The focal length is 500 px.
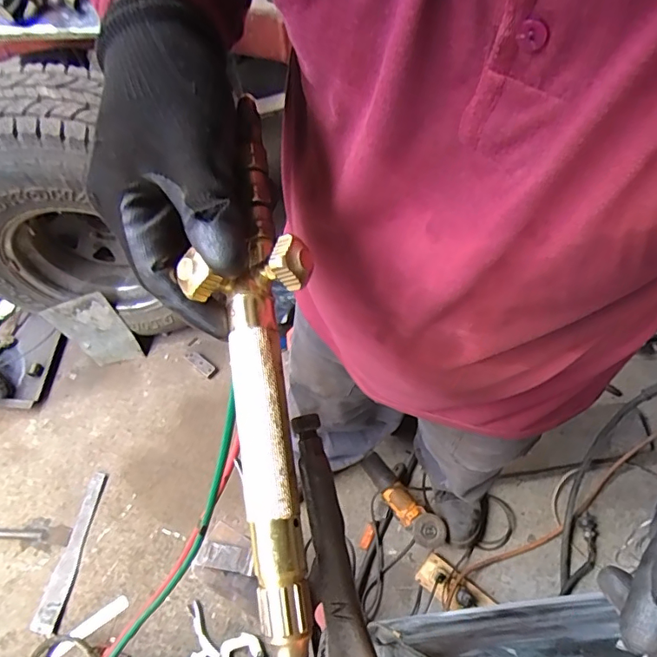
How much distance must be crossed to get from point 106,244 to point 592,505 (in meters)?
1.554

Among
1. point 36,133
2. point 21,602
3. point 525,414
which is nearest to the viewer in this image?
point 525,414

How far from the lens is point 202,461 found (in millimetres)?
1424

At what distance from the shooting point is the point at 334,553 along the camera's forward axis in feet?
0.879

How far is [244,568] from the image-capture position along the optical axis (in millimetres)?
977

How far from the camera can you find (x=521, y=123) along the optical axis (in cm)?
23.1

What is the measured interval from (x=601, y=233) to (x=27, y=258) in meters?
1.474

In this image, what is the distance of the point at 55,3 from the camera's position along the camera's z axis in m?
1.289

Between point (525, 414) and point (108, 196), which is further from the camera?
point (525, 414)

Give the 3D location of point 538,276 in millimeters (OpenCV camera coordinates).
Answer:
(117, -27, 281)

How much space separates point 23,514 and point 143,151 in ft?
4.832

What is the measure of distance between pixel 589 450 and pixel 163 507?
3.699 ft

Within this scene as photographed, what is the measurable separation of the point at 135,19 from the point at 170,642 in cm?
132.1

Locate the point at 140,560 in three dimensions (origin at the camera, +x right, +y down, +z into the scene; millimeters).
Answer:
(-500, 619, 1275)

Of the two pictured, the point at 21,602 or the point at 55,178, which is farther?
the point at 21,602

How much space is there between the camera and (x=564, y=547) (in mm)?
1186

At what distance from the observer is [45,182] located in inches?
43.90

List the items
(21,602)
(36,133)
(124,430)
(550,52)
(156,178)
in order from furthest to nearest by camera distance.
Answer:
(124,430), (21,602), (36,133), (156,178), (550,52)

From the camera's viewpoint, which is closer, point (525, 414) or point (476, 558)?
point (525, 414)

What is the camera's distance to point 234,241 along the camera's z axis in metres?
0.258

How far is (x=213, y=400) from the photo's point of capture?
5.013 feet

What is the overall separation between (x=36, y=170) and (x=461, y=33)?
1.130 meters

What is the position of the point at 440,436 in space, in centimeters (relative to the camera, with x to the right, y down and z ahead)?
(15.9, 15.5, 69.5)
